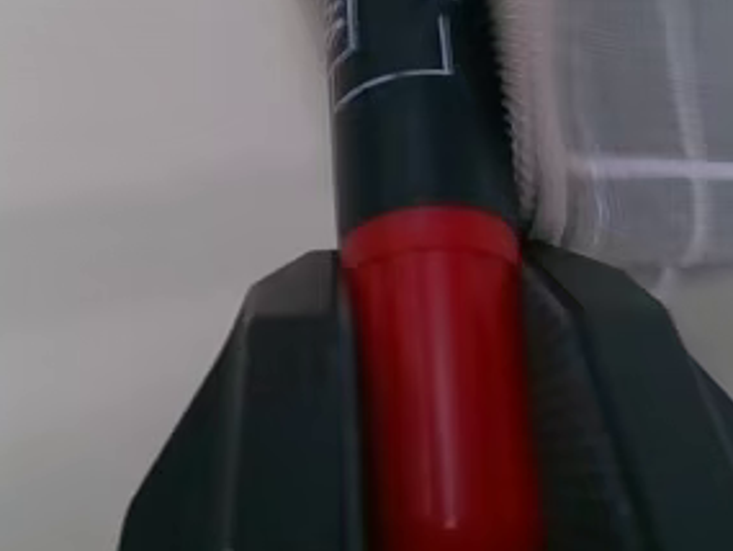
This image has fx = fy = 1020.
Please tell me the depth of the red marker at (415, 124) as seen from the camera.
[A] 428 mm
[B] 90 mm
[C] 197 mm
B
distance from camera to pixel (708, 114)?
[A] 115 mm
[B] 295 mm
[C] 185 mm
A
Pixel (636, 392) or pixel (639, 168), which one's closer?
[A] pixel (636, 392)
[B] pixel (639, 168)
A
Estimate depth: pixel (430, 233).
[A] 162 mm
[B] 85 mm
B
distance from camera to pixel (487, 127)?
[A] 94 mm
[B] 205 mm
A
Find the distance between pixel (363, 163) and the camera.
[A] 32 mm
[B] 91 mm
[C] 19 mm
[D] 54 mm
B
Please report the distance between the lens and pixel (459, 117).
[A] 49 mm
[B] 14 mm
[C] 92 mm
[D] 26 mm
C
